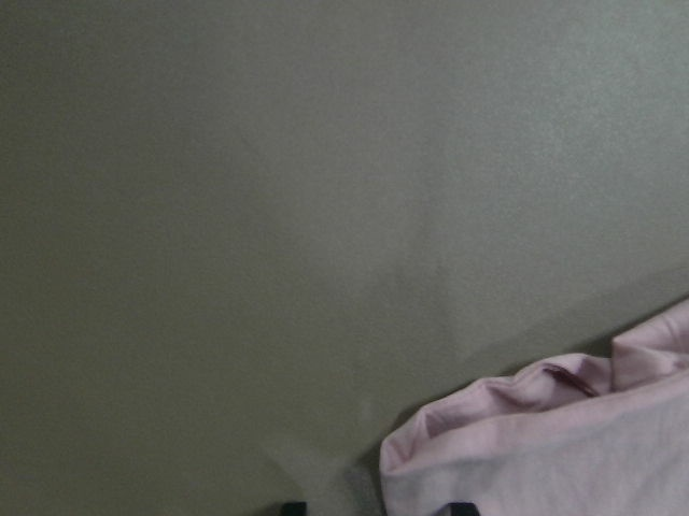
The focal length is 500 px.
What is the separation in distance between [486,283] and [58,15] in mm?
150

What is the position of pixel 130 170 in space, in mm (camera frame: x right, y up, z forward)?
(-61, 26, 143)

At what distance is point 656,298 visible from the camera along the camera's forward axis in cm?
17.7

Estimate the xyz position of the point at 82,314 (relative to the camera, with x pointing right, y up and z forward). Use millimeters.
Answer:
(-74, -15, 141)

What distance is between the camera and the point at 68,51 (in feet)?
0.46

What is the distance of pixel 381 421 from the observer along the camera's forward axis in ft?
0.52

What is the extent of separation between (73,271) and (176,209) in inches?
1.29

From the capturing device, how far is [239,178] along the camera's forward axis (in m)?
0.15

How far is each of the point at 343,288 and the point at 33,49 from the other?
110 mm

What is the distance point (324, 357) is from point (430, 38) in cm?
10.7

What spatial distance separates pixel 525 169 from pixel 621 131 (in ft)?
0.13

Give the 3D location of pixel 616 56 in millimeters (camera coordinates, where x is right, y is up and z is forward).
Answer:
(95, 72, 175)

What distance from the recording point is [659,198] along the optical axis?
17.8 centimetres

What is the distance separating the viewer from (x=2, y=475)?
13.7 cm

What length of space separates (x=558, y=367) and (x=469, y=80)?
9.8 cm

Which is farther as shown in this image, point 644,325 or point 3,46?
point 644,325

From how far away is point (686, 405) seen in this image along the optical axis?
0.525 ft

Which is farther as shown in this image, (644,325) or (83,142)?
(644,325)

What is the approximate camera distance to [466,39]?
0.538 ft

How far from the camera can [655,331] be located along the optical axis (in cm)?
17.0

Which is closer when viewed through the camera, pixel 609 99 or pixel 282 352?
pixel 282 352
